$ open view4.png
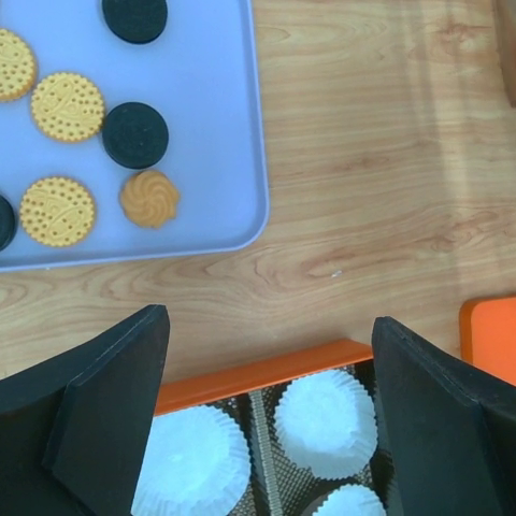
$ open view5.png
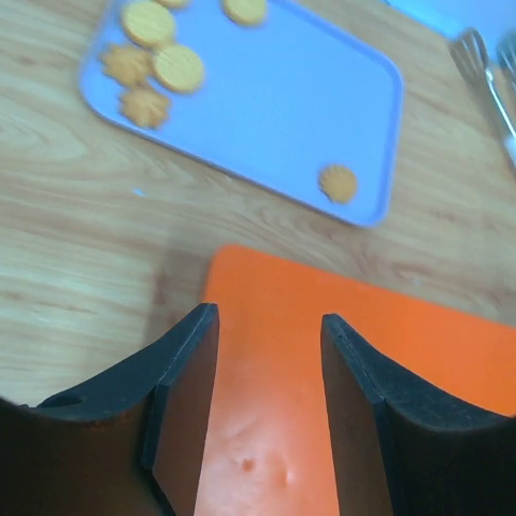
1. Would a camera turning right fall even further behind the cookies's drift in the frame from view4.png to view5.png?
no
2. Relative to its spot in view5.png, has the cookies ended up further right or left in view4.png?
left
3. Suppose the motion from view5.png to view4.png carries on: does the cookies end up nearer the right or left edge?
left
